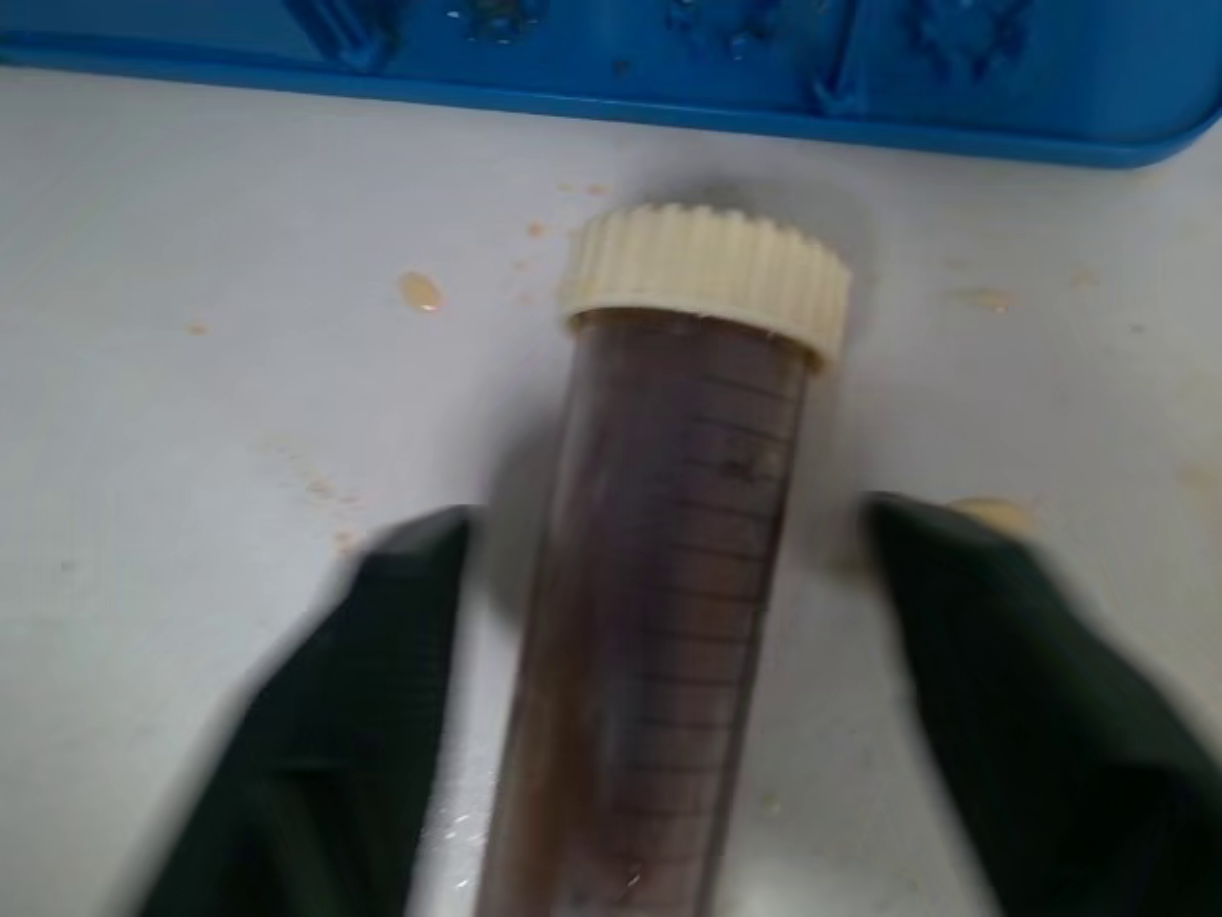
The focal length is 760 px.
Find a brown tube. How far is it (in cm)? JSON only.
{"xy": [657, 610], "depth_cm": 8.4}
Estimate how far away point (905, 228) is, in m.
0.111
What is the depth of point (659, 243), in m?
0.090
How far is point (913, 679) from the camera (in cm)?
9.0
